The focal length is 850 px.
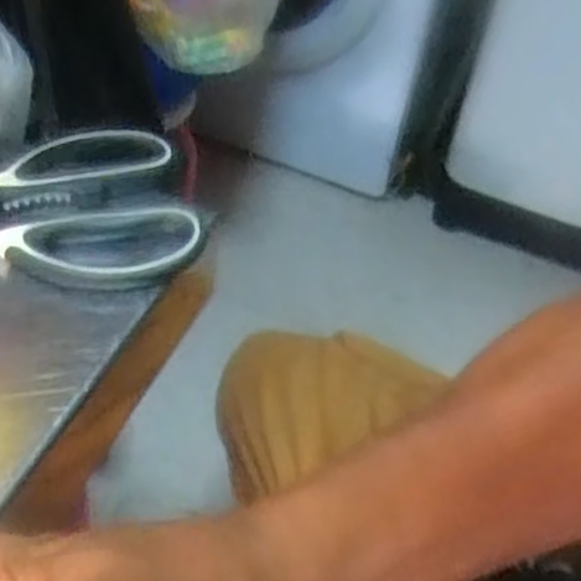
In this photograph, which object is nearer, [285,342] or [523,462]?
[523,462]

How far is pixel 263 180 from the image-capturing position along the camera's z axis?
1.463m

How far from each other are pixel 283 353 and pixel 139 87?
535mm

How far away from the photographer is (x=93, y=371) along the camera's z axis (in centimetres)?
32.0

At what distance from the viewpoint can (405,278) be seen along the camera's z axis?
1.393m

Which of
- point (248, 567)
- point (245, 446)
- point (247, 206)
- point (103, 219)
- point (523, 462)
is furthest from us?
point (247, 206)

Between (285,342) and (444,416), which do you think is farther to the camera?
(285,342)

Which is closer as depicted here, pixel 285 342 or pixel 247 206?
pixel 285 342

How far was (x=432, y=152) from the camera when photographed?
1.392 meters

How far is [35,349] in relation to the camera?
32.2 centimetres

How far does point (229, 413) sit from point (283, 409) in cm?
5.6

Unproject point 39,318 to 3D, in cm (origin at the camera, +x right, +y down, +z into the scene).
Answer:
(-9.8, 1.1, 33.3)

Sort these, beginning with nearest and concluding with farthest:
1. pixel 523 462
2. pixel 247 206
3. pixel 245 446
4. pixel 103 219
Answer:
pixel 523 462
pixel 103 219
pixel 245 446
pixel 247 206

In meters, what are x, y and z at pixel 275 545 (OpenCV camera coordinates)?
(-0.005, 0.070, 0.250)

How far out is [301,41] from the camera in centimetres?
129.0

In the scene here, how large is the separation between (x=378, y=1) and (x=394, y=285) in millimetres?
452

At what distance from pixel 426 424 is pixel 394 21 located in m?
1.173

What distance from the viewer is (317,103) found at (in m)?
1.431

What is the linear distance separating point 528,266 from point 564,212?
0.102 m

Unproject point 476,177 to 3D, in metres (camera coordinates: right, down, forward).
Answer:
(0.297, -0.182, 1.375)

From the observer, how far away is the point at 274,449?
59.2 centimetres

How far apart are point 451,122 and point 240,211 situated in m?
0.370

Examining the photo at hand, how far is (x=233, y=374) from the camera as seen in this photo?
2.128 feet
